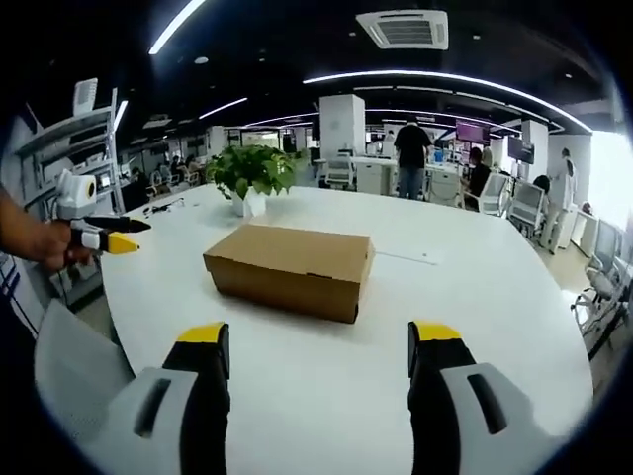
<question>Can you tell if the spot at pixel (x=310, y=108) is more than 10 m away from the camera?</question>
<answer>No</answer>
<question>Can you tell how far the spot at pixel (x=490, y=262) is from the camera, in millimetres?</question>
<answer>433 mm</answer>
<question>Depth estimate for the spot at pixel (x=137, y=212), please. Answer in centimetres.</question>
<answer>109.8 cm</answer>
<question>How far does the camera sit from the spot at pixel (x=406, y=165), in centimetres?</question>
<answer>253.6 cm</answer>
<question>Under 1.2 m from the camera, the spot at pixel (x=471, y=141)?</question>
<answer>No</answer>
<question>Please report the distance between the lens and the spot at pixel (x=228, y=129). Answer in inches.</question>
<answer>224.3 in</answer>
